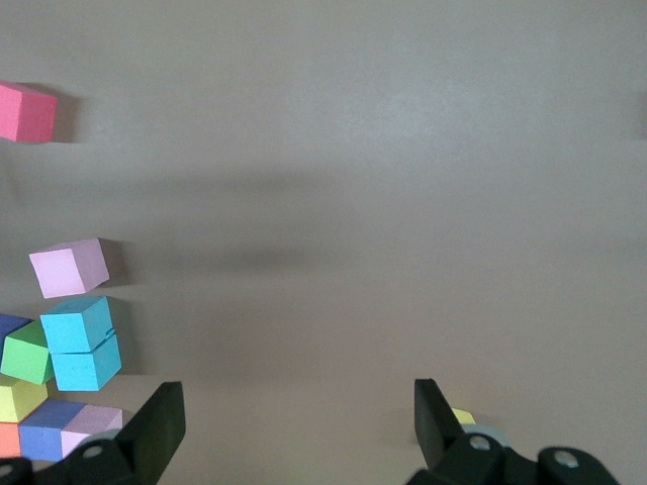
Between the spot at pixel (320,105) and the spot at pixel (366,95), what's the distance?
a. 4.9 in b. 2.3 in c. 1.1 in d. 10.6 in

b.

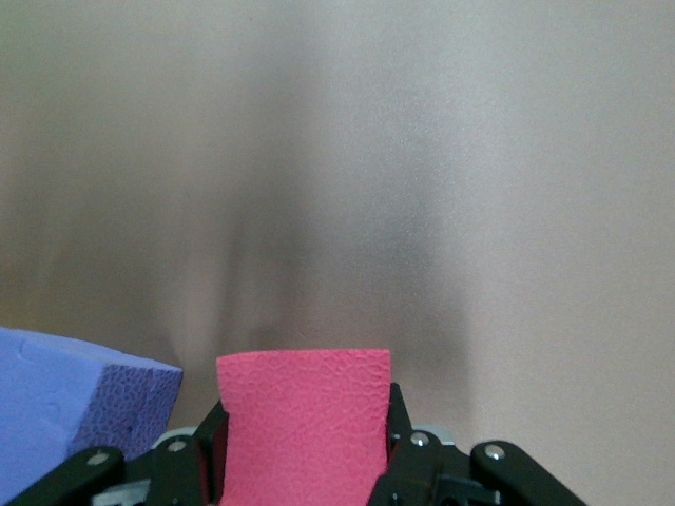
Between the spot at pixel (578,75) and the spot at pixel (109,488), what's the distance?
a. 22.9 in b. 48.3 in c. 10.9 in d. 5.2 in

c.

